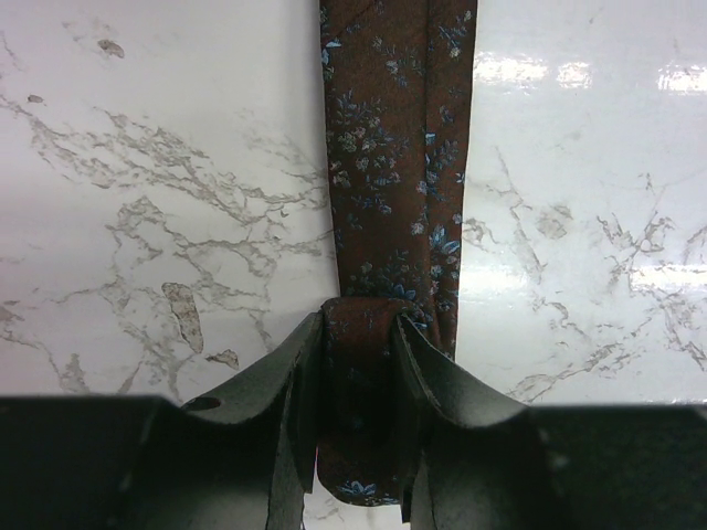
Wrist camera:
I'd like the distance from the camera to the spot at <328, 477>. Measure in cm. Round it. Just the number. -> 14
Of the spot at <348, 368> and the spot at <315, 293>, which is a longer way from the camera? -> spot at <315, 293>
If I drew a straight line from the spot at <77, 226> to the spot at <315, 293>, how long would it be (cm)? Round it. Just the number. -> 8
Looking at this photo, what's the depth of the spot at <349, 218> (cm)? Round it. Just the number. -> 14
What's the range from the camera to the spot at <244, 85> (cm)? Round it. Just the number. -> 14
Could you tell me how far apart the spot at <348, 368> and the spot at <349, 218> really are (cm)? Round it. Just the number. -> 5
